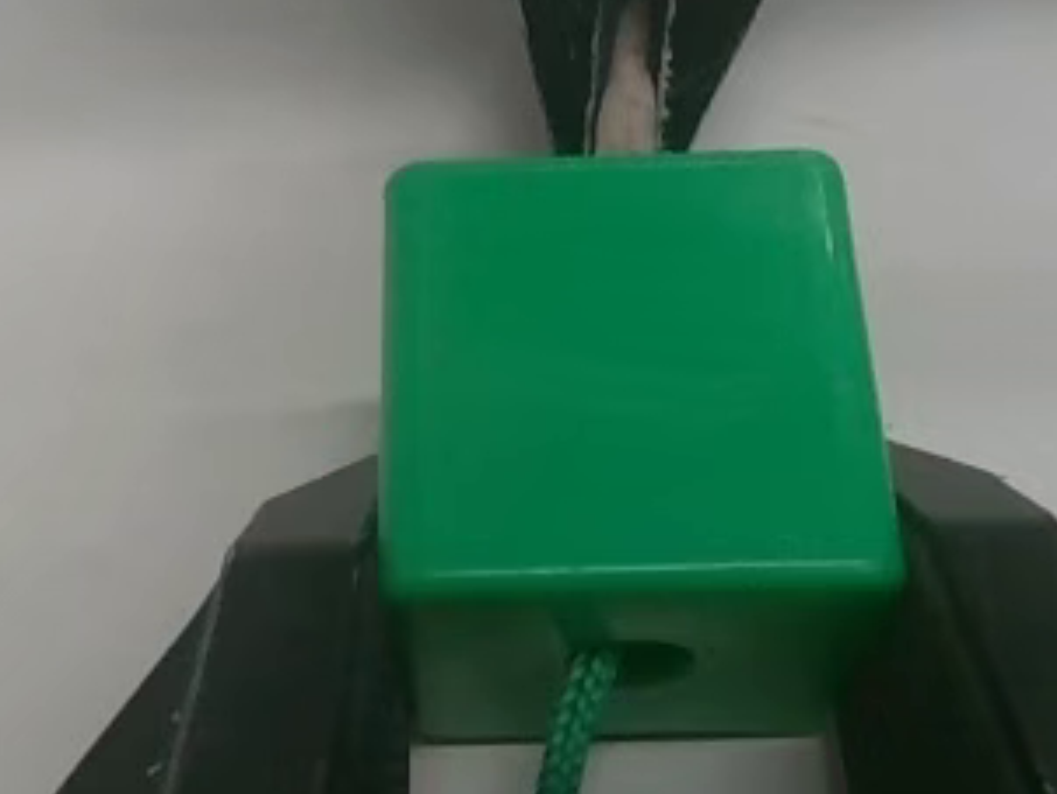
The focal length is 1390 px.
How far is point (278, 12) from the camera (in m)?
0.13
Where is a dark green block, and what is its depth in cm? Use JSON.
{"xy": [635, 424], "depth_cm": 7.6}
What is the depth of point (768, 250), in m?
0.08
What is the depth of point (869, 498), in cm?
7.3
